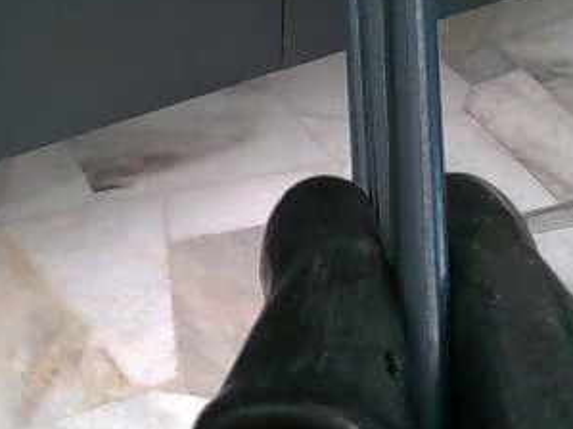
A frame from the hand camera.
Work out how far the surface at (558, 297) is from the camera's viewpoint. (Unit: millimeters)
It's 73 millimeters away.
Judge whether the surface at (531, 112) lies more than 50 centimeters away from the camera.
yes
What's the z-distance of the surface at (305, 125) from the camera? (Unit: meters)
1.077 meters.
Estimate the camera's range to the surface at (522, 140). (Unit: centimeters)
I'd estimate 107.9 centimeters.
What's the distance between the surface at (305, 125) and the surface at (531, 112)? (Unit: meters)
About 0.333 meters, straight-line.
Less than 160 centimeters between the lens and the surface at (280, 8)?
yes
